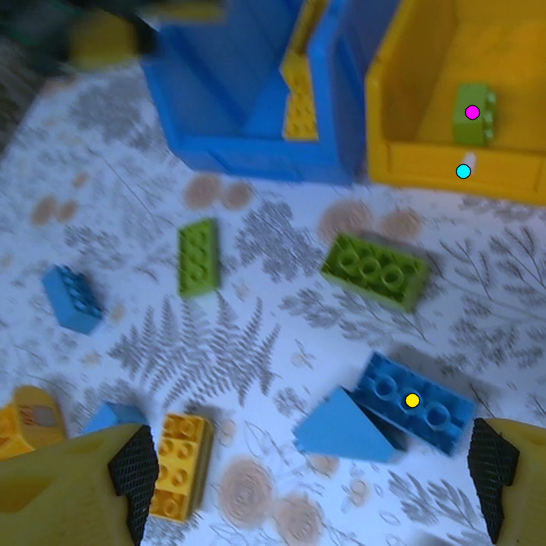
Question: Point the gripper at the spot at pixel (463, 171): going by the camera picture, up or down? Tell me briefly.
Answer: Camera frame says up.

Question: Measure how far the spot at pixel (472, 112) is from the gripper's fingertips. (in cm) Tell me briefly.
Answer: About 25.8 centimetres.

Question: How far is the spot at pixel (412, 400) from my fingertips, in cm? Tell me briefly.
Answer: I'd put it at 16.7 centimetres.

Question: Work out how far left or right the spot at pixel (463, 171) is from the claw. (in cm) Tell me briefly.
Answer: It comes to 9.5 centimetres to the right.

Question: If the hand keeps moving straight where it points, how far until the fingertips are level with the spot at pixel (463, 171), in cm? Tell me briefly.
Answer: 19.8 centimetres from the fingertips.

